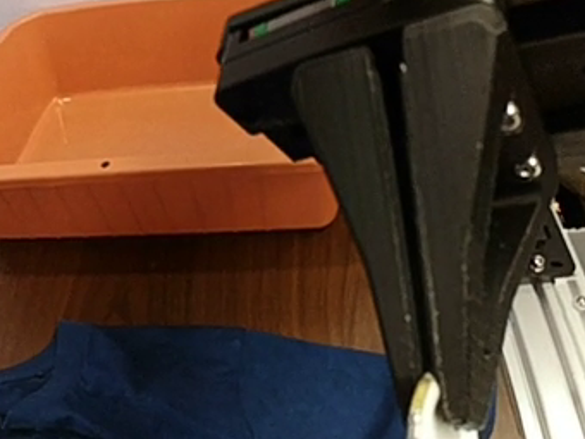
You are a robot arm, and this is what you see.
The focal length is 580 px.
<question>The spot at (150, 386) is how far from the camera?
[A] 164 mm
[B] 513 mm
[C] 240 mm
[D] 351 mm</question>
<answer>[D]</answer>
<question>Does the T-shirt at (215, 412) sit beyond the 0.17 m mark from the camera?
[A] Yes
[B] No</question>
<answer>[A]</answer>
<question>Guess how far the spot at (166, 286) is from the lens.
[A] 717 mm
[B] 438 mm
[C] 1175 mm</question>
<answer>[B]</answer>
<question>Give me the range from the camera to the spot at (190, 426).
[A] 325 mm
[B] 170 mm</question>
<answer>[A]</answer>
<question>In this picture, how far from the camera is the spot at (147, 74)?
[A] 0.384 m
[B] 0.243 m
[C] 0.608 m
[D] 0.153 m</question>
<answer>[C]</answer>
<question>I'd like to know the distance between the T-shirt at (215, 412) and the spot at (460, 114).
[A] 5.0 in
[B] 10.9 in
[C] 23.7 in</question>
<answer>[B]</answer>
